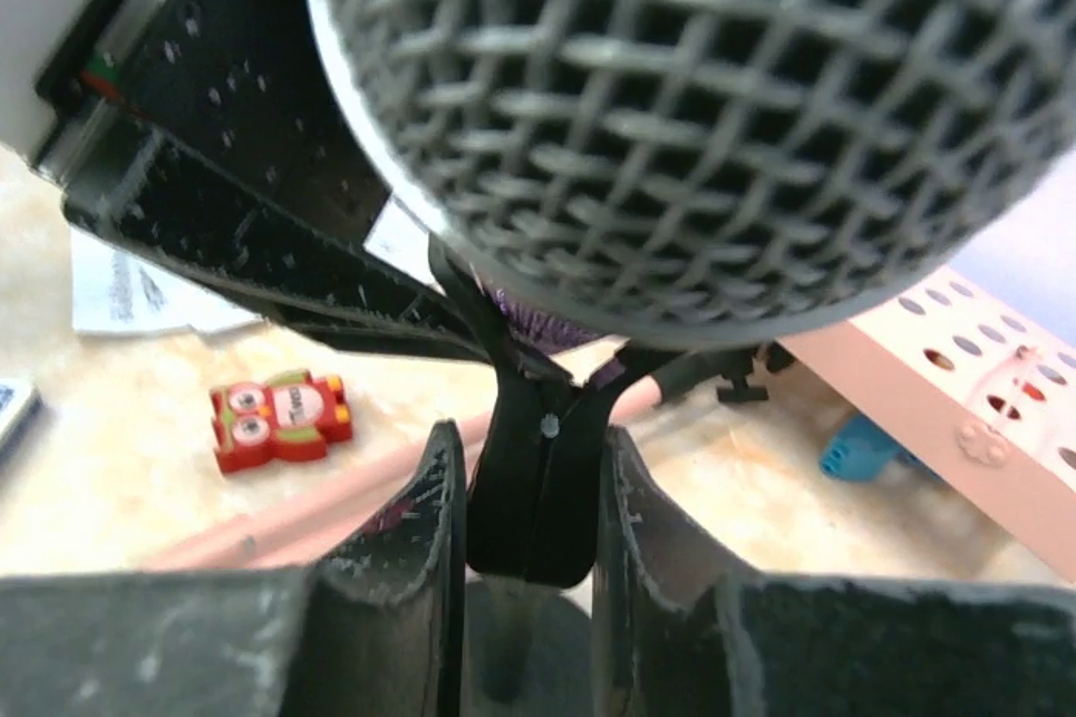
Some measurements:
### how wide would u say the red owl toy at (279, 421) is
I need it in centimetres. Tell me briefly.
I'd put it at 6.8 centimetres.

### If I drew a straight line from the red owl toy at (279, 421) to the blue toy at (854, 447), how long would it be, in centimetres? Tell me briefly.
32.7 centimetres or so.

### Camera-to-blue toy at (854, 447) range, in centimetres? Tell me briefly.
The camera is 39.4 centimetres from the blue toy at (854, 447).

